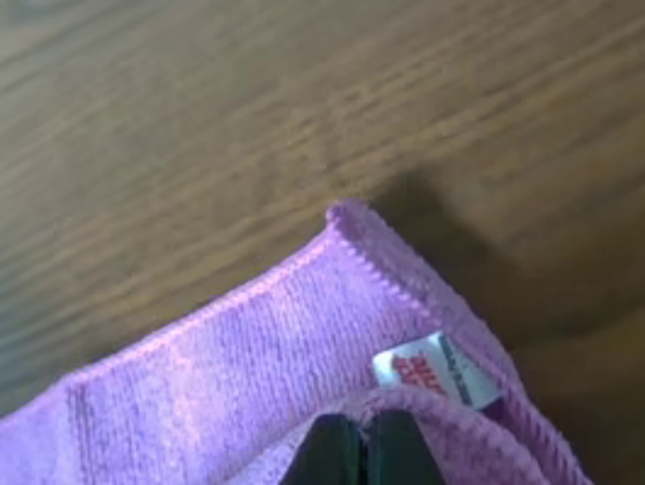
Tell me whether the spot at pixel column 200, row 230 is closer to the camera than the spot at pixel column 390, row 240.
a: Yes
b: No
b
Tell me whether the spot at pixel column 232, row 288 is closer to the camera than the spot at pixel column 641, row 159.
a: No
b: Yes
a
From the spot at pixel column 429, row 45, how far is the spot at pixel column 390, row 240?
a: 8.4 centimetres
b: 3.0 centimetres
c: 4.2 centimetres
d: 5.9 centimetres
d
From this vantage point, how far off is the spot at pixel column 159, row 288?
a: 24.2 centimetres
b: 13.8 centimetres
a
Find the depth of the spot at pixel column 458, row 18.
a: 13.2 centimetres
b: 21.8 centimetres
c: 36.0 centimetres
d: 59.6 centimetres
b
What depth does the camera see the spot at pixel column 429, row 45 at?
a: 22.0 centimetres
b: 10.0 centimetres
a
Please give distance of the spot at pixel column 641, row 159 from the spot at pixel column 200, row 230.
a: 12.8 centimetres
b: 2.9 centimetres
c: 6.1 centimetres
a
